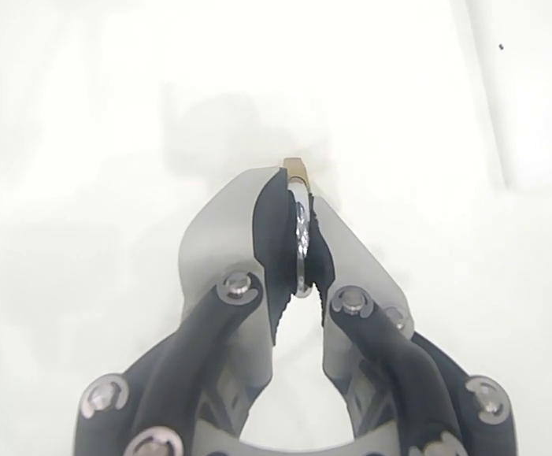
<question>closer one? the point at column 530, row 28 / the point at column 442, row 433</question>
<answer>the point at column 442, row 433</answer>
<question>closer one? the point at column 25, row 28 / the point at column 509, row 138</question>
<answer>the point at column 25, row 28</answer>
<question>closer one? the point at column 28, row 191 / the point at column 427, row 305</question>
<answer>the point at column 28, row 191</answer>
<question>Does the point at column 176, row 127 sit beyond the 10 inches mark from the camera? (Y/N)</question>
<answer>N</answer>
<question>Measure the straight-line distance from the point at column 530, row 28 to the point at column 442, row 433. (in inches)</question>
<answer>around 6.6 inches</answer>
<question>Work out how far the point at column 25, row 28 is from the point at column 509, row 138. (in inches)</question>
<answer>around 8.0 inches</answer>
